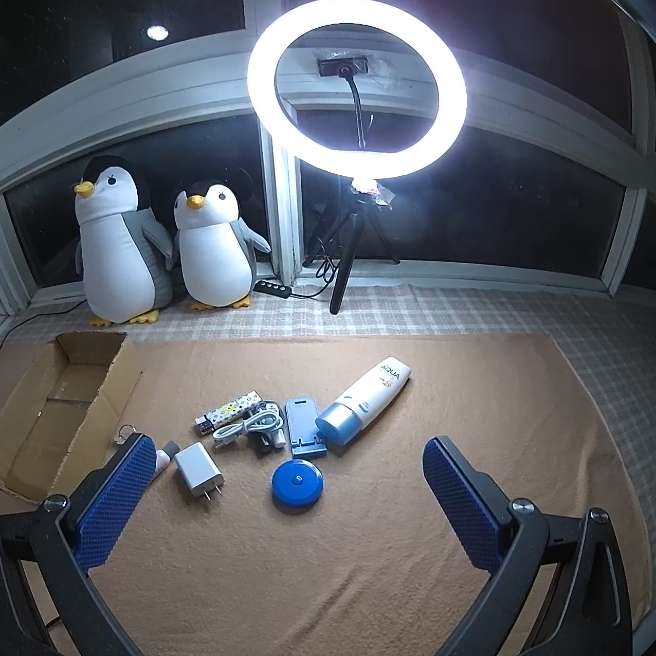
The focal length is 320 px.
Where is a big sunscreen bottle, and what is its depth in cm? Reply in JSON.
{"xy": [353, 411], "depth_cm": 32.1}
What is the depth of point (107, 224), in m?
0.419
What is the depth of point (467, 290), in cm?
54.2
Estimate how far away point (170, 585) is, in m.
0.211
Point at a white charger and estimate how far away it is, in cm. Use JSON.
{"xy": [202, 476], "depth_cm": 27.9}
